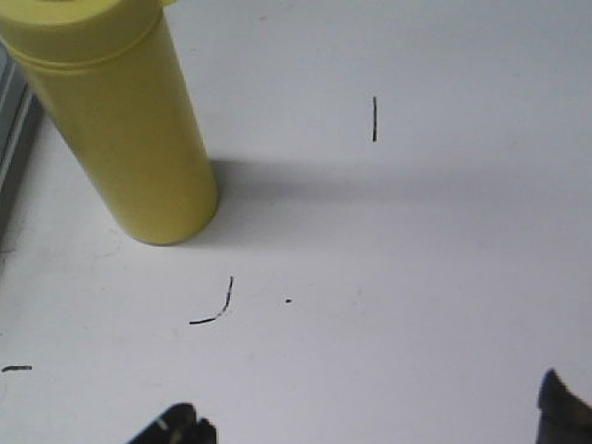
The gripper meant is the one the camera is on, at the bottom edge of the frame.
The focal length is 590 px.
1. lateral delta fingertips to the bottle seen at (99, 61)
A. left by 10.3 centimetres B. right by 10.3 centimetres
A
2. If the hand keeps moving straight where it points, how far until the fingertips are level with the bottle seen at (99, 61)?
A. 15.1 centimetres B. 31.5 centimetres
A
